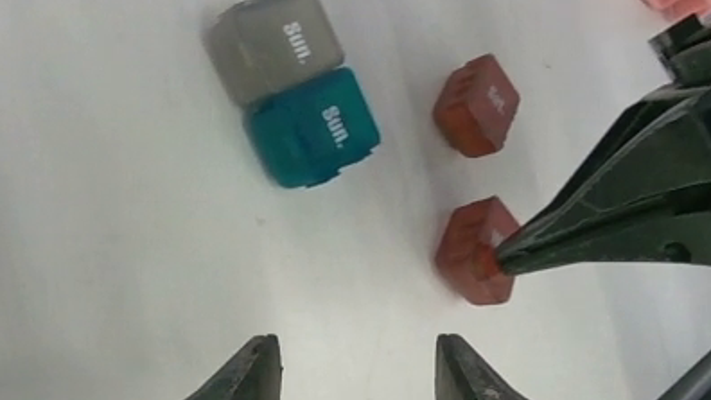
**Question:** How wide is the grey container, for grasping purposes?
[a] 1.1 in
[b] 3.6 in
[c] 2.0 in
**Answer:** a

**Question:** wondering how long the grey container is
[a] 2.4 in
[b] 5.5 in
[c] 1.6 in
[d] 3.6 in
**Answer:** c

